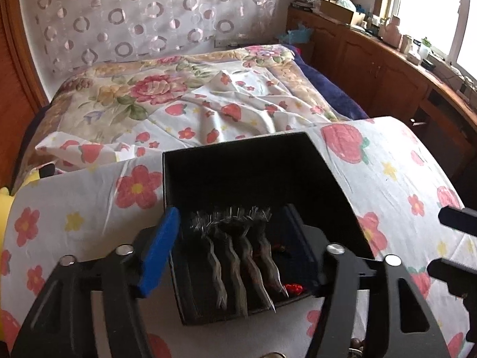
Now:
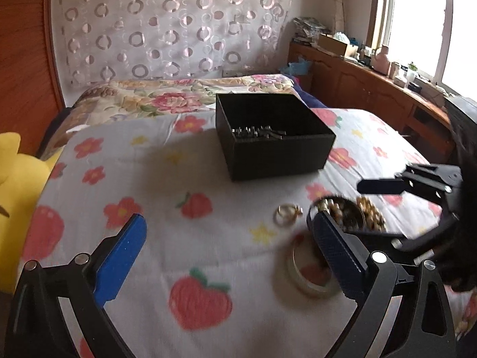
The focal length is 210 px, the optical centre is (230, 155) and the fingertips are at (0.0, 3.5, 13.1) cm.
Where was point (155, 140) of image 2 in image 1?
[92, 221]
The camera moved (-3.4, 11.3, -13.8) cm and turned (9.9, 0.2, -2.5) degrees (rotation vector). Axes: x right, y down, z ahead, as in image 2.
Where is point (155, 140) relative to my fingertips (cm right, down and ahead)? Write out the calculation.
Same point in image 1: (92, 221)
Lens distortion: too large to triangulate
Depth ≈ 29.5 cm
Right of the camera ≈ -11.0 cm
Down from the camera ≈ -2.2 cm
From the fingertips = (right, down, depth) − fingertips = (-11.0, -2.2, 29.5) − (0.0, 3.5, 13.1) = (-11.0, -5.7, 16.4) cm
Would the fingertips close on that exact spot? no
